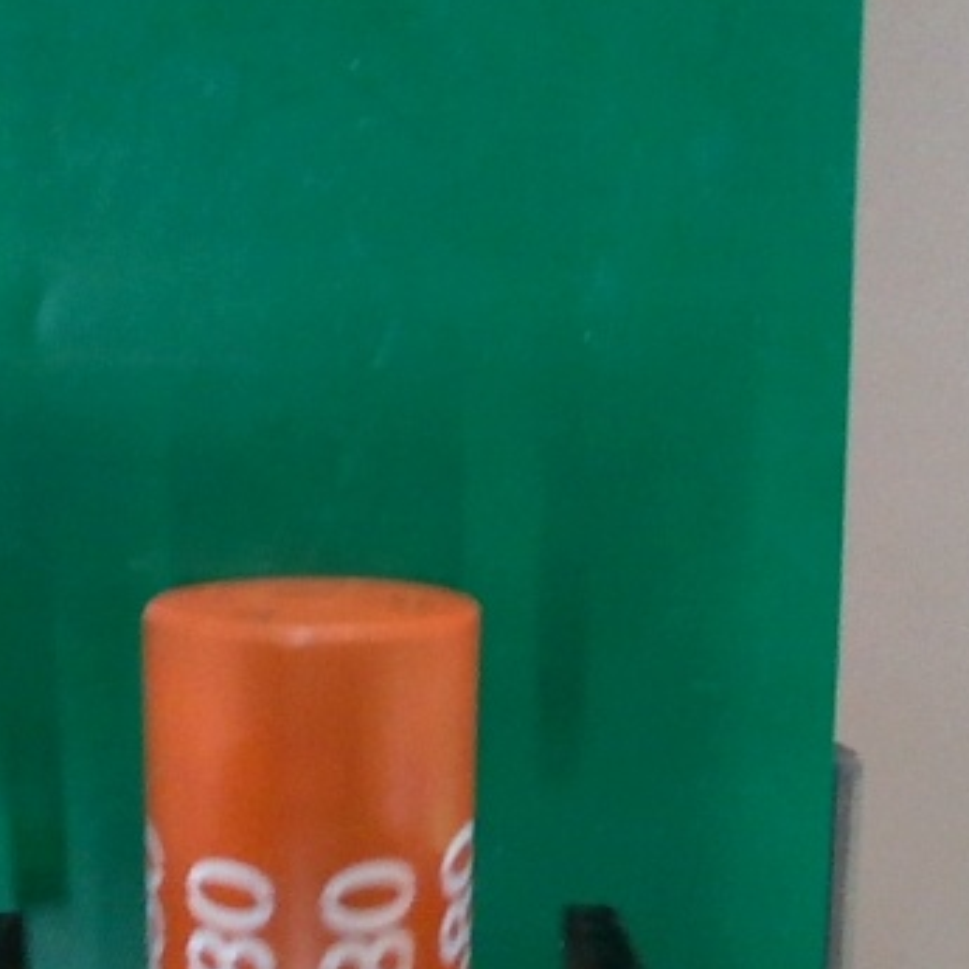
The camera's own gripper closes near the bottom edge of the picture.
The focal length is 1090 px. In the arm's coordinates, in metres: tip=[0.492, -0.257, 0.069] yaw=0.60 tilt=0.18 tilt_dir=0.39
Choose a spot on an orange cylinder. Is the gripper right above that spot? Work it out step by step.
Orange cylinder: pixel (310, 863)
Going straight down, the gripper lands at: (300, 948)
Offset right in the image ~ -0.002 m
Offset up in the image ~ 0.029 m
Image right, in the arm's axes = (cos(yaw), sin(yaw)) = (cos(0.60), sin(0.60)) = (0.825, 0.565)
Image up, in the arm's axes = (-sin(yaw), cos(yaw)) = (-0.565, 0.825)
Move = offset right * image right + offset up * image up = -0.002 * (0.825, 0.565) + 0.029 * (-0.565, 0.825) = (-0.018, 0.023) m
New position = tip + move = (0.492, -0.257) + (-0.018, 0.023) = (0.474, -0.234) m
Distance to move = sqrt((-0.018)**2 + 0.023**2) = 0.029 m
Lined up (within 0.02 m)? 0.029 >= 0.02, so no
